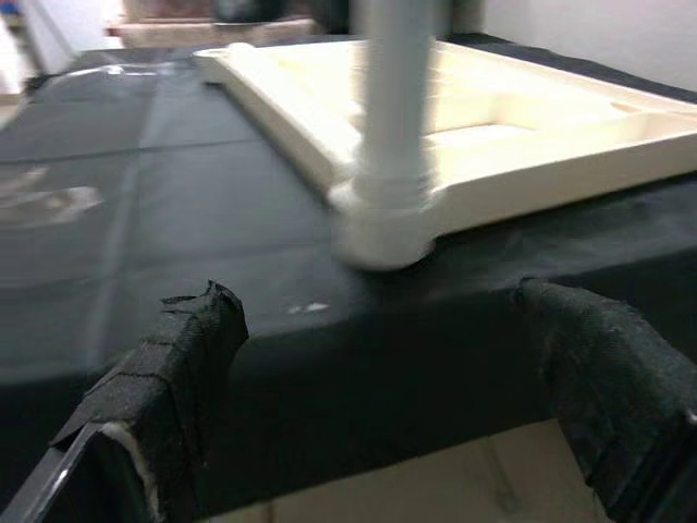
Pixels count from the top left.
Q: Does the surface at (x=133, y=25) or the surface at (x=160, y=129) sit farther from the camera?
A: The surface at (x=133, y=25)
Q: Which of the surface at (x=589, y=381) and the surface at (x=401, y=371) is the camera farther from?
A: The surface at (x=401, y=371)
Q: i need the depth for the surface at (x=221, y=85)
A: 0.62 meters
Q: What's the distance from my viewpoint to the surface at (x=280, y=452)?
A: 0.22 meters
Q: What depth does the camera see the surface at (x=82, y=378) at?
A: 0.19 meters
Q: In the actual world, the surface at (x=589, y=381) is how far from the surface at (x=160, y=129)?
A: 0.49 meters
